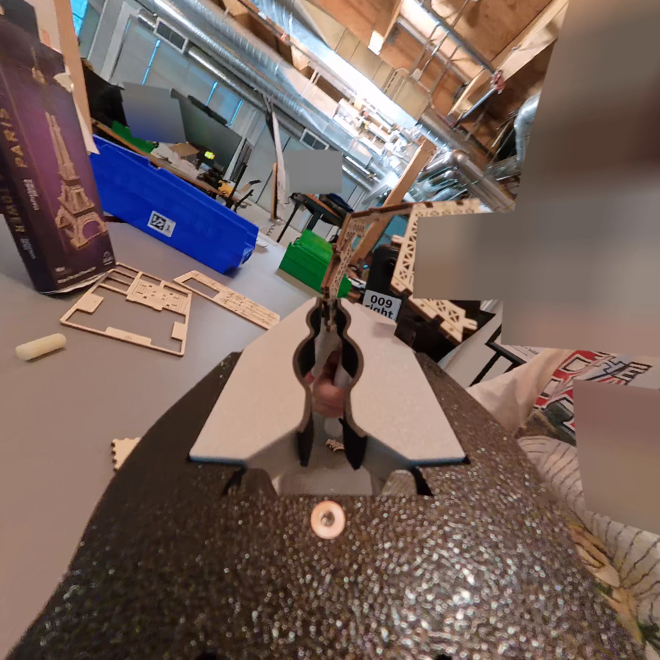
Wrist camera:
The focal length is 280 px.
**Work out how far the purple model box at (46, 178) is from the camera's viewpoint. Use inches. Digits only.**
8.6

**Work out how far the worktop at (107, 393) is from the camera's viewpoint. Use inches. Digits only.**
7.3

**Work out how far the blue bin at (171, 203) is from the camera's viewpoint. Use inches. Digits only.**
19.2

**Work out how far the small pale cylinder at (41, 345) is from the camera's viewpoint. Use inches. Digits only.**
7.0

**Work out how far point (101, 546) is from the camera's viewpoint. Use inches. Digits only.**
2.0

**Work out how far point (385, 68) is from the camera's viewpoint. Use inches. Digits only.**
119.3

